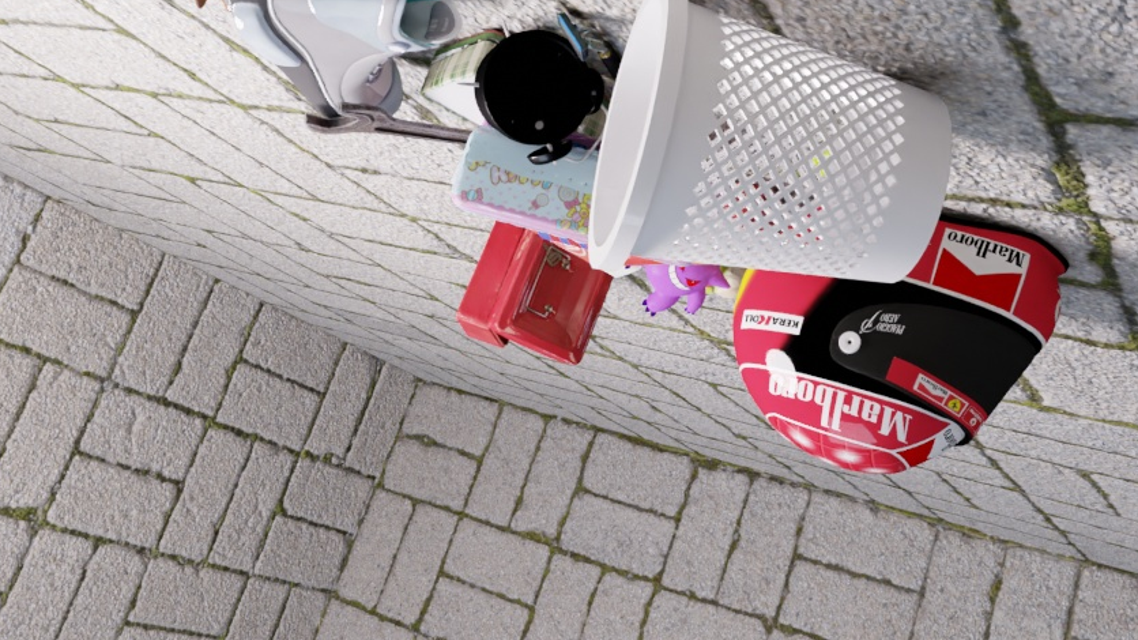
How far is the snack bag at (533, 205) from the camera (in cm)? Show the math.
Edges: (452, 187), (591, 203)
True size: about 15.3 cm
Size in the image = sqrt((591 - 452)^2 + (203 - 187)^2) = 140 px
Focal length: about 1250 px
Depth = focal length * true size / size in the image = 1250 * 15.3 / 140 = 136.6 cm
